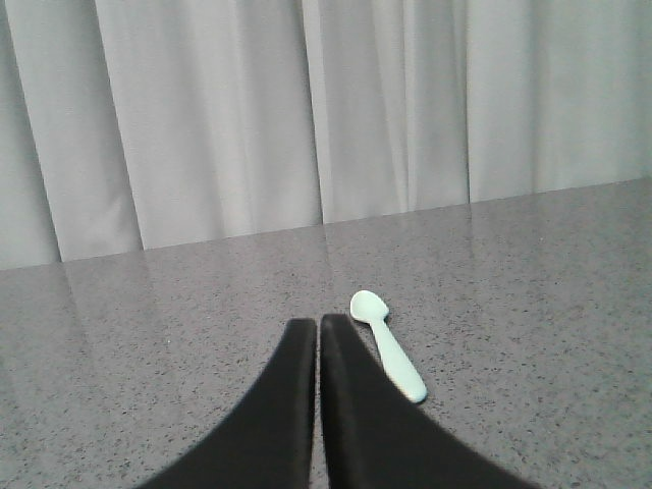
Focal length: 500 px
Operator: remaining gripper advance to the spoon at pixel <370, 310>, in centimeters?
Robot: Still 27.8 centimeters.
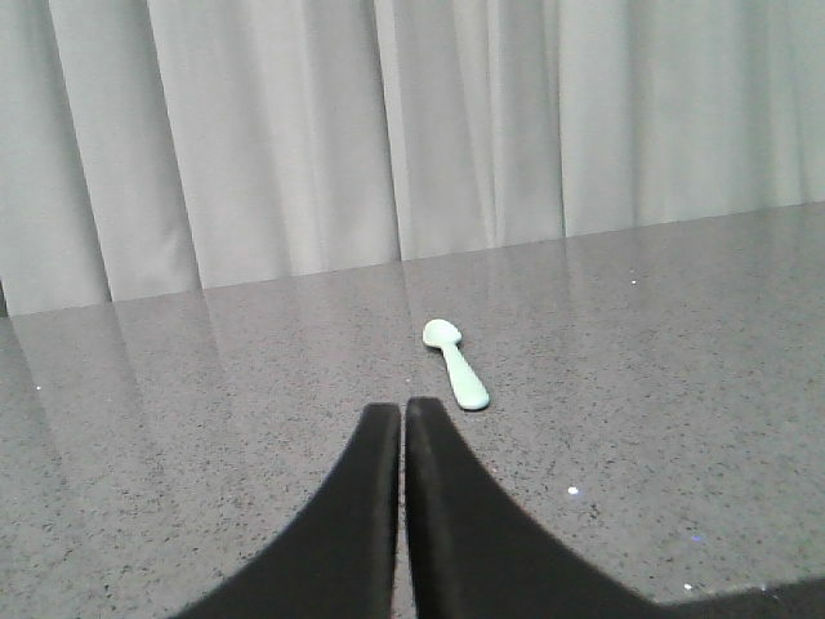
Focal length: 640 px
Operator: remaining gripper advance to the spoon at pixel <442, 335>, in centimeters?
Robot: Still 38.8 centimeters.
